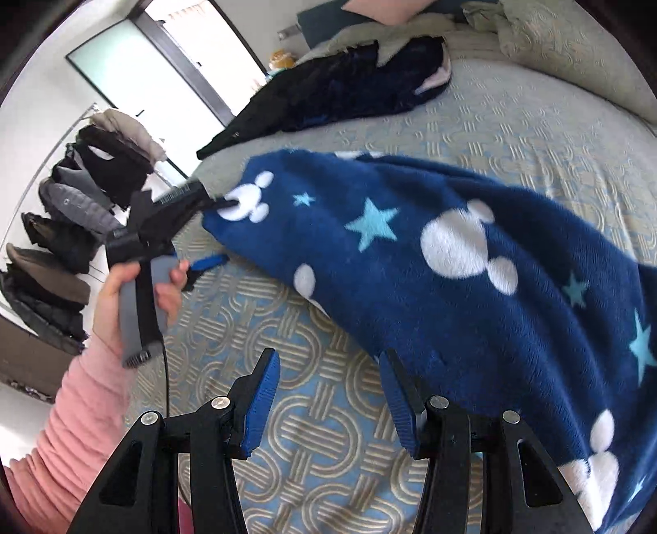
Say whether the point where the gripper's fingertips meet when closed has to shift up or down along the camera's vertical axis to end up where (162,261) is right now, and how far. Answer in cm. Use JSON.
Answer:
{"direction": "up", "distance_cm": 6.3}

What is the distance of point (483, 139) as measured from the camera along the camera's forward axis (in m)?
0.254

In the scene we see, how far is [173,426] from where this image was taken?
6.5 centimetres

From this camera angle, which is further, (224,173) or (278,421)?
(224,173)

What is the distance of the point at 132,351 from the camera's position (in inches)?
6.07

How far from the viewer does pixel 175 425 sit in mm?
65

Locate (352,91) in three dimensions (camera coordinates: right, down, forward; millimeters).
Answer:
(48, -417, 419)

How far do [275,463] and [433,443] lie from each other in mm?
190

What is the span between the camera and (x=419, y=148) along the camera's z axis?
28.7 cm

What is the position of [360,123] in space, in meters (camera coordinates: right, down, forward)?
(0.052, -0.282, 0.366)

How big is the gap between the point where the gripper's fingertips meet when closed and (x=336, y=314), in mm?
77

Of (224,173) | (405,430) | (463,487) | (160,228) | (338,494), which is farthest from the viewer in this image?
(224,173)

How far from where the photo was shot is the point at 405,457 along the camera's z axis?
15.6cm

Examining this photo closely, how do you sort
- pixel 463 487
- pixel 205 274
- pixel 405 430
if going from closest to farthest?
pixel 463 487, pixel 405 430, pixel 205 274

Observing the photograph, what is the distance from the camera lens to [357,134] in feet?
1.157

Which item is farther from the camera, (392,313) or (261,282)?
(261,282)

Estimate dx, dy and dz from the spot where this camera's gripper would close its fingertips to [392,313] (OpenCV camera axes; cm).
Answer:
(4.4, -1.8, 5.1)

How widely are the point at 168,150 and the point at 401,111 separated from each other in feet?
6.582

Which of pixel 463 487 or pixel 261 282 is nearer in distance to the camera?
pixel 463 487

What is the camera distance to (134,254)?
0.184 metres

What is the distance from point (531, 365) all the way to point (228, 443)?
17.3cm

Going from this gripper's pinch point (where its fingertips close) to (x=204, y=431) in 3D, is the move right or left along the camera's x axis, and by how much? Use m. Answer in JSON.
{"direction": "left", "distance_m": 0.039}

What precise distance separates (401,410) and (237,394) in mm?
59

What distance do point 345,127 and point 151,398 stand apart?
0.546 metres

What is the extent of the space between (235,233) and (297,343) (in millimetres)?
157

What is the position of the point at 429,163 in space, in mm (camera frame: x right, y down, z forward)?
(112, -140, 246)

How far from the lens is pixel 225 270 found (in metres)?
0.325
